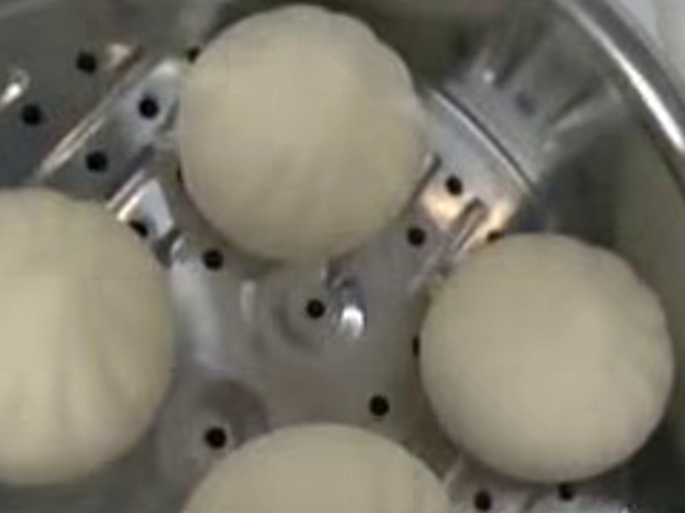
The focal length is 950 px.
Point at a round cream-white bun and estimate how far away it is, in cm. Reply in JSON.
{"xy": [545, 336], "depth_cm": 27.2}
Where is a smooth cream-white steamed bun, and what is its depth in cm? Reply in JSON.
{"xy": [30, 325], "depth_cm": 21.6}
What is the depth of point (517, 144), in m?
0.31
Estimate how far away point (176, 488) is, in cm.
26.8
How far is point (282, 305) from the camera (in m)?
0.29
